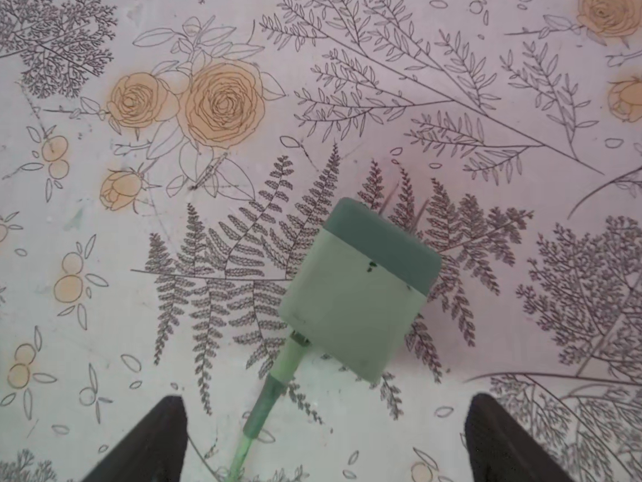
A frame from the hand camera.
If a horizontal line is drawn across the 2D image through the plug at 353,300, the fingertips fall below it.
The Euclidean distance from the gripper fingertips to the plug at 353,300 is 3.7 centimetres.
